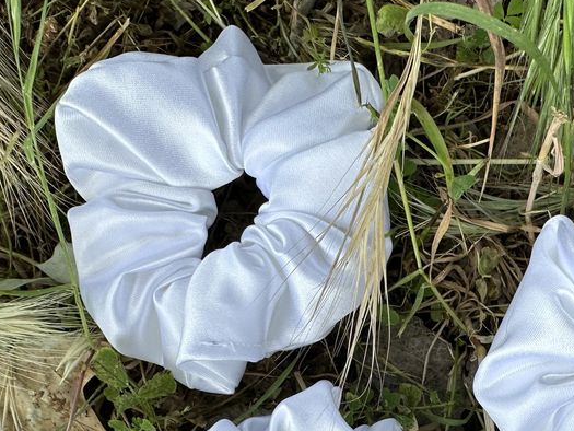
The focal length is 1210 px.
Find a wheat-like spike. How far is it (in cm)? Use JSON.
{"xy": [372, 200], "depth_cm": 29.6}
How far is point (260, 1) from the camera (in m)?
0.373
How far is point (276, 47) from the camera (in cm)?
38.4
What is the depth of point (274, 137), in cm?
35.3
